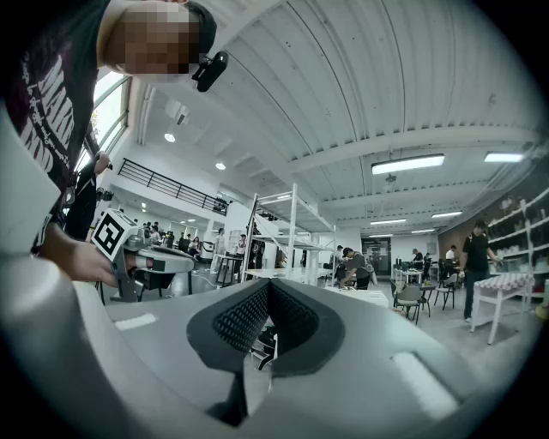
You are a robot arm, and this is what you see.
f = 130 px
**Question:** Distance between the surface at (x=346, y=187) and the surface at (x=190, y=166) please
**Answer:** 23.1 ft

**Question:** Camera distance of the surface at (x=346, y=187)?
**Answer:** 9.4 ft

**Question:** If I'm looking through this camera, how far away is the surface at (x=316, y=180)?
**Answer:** 9.3 ft

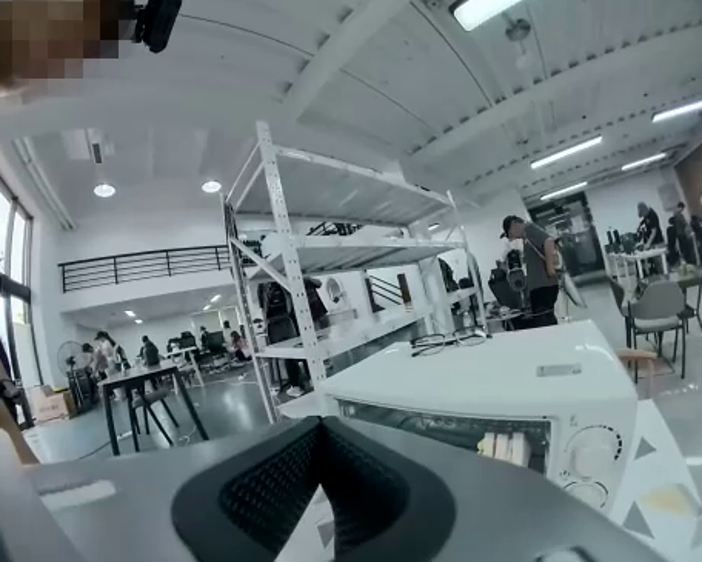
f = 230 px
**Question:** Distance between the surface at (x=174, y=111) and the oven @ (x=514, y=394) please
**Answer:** 7.6 ft

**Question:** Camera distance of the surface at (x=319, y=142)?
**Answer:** 6.8 ft

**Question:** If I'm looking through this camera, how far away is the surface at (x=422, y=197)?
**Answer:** 6.0 ft

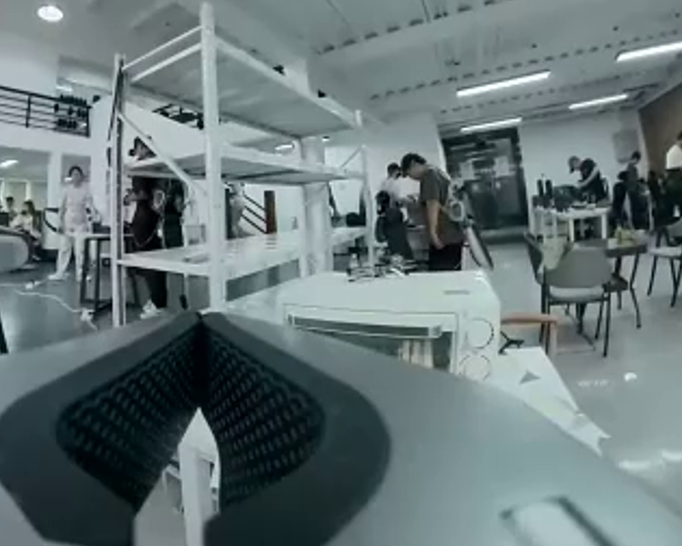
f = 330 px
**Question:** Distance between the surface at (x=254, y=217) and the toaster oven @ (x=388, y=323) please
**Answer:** 18.6 ft

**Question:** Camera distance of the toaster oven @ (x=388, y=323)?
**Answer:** 2.1 ft

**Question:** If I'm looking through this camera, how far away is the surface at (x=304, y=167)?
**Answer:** 5.3 ft

